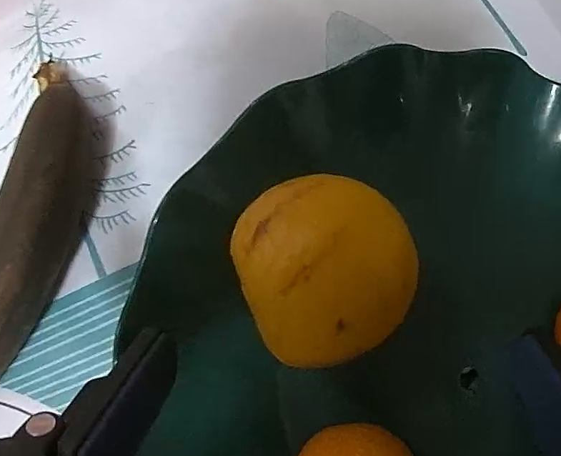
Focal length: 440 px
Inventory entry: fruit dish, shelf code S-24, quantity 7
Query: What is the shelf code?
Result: S-24
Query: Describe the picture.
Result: A yellow fruit with brown marks sits in a dark green dish, with orange fruit at the edges of view and a long dark fruit on the patterned surface beside it.
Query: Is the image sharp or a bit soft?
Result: The image is a bit soft, with fine detail smoothed over.
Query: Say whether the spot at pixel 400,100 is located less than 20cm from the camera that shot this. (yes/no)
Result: Yes.
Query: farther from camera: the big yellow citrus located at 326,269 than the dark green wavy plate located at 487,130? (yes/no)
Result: No.
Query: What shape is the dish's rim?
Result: The rim is wavy, with scalloped curves.
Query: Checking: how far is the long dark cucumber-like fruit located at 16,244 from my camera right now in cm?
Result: Around 12.8cm.
